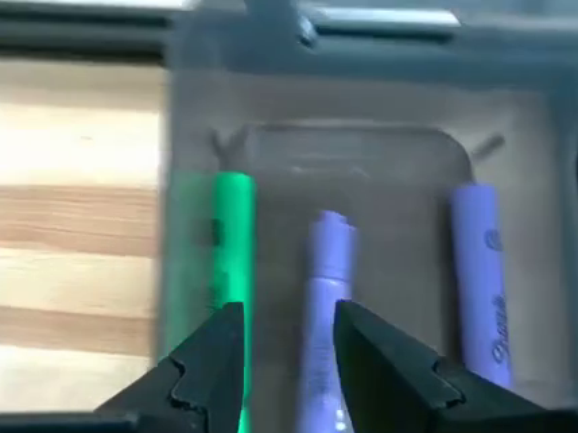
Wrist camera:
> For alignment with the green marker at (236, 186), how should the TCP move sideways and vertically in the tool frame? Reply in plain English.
I'd say 0.7 inches to the left and 0.5 inches up.
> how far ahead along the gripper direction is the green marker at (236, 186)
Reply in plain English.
Roughly 3.5 inches ahead of the tips.
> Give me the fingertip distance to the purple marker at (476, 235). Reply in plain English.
It measures 4.3 inches.
